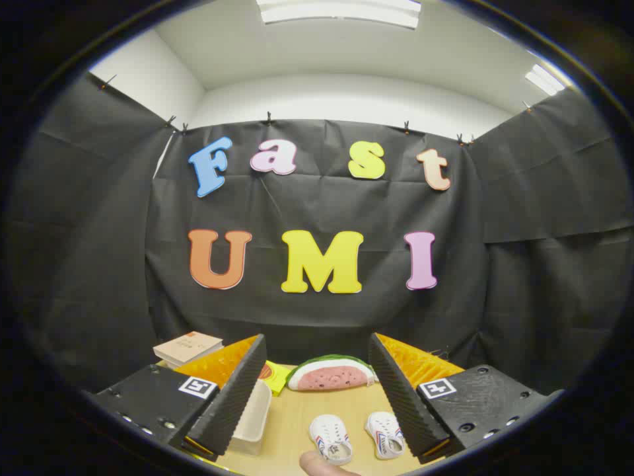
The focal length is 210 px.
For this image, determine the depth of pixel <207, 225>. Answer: approx. 930 mm
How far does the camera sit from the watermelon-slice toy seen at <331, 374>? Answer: approx. 535 mm
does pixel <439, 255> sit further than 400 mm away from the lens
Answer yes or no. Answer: yes
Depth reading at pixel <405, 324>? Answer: approx. 845 mm
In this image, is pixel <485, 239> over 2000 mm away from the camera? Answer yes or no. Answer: no
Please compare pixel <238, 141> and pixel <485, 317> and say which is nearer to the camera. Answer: pixel <485, 317>
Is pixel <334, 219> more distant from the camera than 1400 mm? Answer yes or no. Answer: no
